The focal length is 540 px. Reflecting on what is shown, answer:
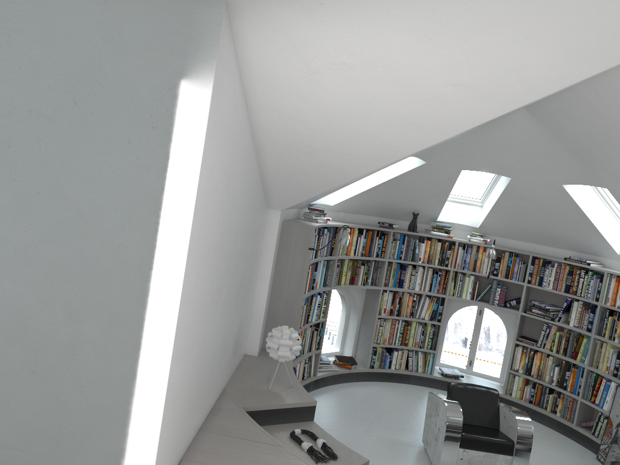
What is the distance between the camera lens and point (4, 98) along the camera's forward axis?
2688 millimetres

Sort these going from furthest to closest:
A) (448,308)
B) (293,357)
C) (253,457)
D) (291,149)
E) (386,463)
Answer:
(448,308) > (386,463) > (293,357) > (291,149) > (253,457)

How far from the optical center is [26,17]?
2.66 m

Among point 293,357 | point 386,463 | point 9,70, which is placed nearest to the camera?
point 9,70

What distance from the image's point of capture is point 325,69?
297 centimetres

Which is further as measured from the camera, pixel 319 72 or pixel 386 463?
pixel 386 463

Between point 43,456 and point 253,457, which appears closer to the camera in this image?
point 43,456

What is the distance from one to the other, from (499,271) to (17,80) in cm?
634

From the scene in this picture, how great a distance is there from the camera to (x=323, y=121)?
3.49m

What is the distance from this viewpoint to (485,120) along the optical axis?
3.15 metres

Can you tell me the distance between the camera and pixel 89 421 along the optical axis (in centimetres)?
276

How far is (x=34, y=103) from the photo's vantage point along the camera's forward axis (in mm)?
2678

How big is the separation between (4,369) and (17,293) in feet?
1.34

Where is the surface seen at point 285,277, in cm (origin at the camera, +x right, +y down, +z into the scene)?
(-25, 63, 556)

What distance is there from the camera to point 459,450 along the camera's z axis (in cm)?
493

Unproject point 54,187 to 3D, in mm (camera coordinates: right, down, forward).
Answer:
(-1283, -143, 2697)

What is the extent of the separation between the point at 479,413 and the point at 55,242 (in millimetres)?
4405

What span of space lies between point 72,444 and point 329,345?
26335mm

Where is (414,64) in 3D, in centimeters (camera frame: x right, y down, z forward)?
(54, -79, 278)

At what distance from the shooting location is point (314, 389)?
21.4ft

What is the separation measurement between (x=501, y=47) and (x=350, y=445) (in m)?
4.15

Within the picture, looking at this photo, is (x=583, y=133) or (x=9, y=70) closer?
(x=9, y=70)

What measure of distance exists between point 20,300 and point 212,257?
1027mm
